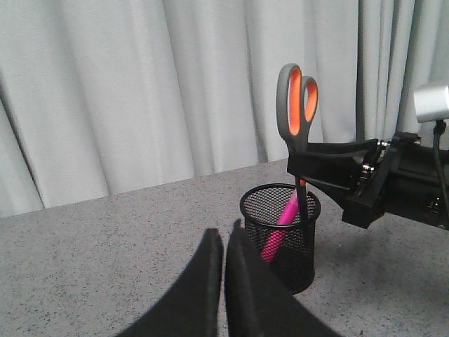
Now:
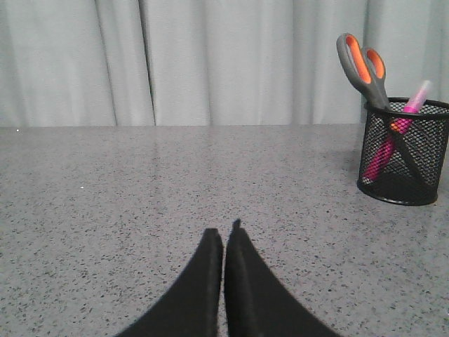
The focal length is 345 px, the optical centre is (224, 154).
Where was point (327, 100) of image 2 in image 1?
[225, 150]
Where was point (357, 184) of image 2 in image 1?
hidden
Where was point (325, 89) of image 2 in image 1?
[221, 141]
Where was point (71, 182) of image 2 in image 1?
out of view
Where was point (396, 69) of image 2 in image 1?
hidden
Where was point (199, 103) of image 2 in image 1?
[91, 176]
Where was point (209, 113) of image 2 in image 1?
[105, 182]
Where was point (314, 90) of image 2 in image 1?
[211, 142]
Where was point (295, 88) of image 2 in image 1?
[191, 142]
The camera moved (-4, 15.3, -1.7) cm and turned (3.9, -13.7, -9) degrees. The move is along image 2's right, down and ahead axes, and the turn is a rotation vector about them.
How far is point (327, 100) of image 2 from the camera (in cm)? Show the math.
Same point in image 1: (225, 150)
Lens distortion: small
Without the rotation = (225, 150) rotated by (-3.9, 13.7, 9) degrees = (308, 181)
Parallax in y = 181 - 100 = 81 px
Pixels from centre = 181 - 154 = 27 px
Depth = (focal length · move down - pixels from centre · move ahead) / parallax = (345 · 15.3 - 27 · (-1.7)) / 81 = (5278.5 - (-45.9)) / 81 = 5324.4 / 81 = 65.7 cm
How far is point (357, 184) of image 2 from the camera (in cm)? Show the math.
Same point in image 1: hidden, so can't triangulate
Depth by eye ≈ 40.5 cm
